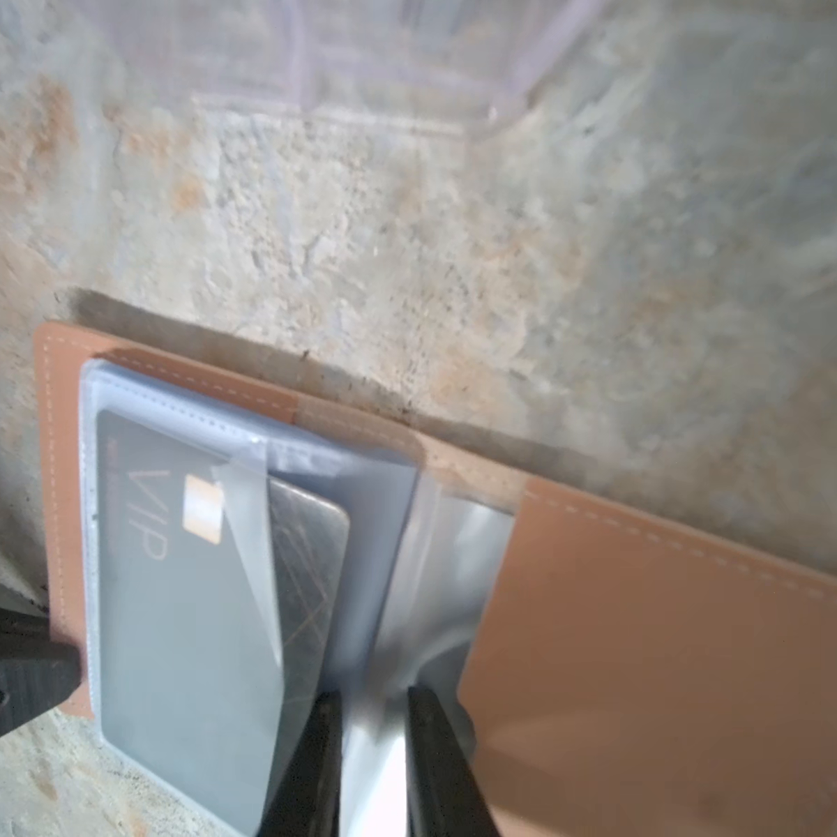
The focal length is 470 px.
From the fingertips, how would one move along the gripper's axes to arrive at the tan card holder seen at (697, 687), in mm? Answer in JSON. Use signs: + is right and up and forward. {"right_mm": 60, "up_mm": 13, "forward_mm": -4}
